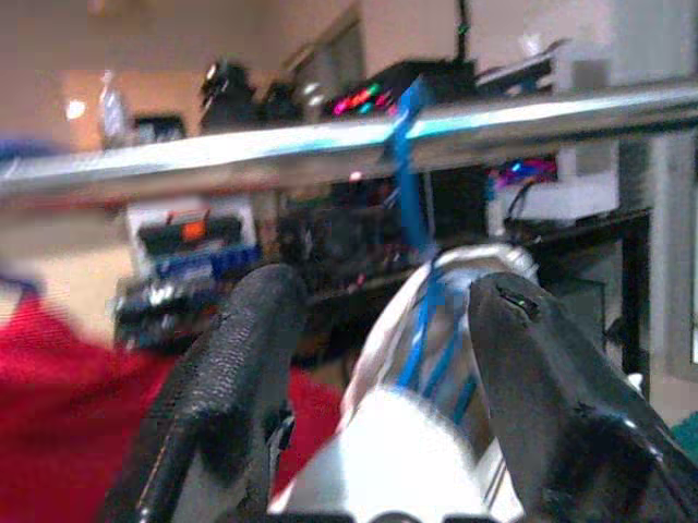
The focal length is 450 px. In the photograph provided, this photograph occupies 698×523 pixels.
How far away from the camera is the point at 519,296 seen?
0.269 ft

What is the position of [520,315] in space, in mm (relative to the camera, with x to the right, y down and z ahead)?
(28, 9, 77)

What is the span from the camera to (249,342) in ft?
0.223

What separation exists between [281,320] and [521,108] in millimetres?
135

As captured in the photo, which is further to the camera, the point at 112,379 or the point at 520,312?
the point at 112,379

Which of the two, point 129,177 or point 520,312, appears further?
point 129,177

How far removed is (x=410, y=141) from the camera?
0.539 ft

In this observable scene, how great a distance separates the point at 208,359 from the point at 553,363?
0.051 meters

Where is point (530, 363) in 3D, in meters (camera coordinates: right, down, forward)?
(0.028, 0.017, 0.072)

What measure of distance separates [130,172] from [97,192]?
0.046 ft

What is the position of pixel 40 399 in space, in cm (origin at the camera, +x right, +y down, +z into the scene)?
(-11.0, 4.9, 15.4)

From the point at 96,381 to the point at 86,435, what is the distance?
2.0cm

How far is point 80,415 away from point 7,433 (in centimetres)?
2.1

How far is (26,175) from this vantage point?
0.507ft

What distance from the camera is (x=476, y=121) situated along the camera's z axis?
0.166 m

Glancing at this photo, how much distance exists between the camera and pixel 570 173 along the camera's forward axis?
3.618 ft

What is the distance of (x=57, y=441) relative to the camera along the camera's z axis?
0.160m

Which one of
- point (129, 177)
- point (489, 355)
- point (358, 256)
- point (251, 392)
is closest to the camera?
point (251, 392)

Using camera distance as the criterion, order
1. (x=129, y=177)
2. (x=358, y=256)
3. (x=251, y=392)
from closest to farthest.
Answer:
(x=251, y=392), (x=129, y=177), (x=358, y=256)

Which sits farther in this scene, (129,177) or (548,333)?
(129,177)

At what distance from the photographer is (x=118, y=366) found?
6.82 inches

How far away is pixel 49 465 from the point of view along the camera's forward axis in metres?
0.157
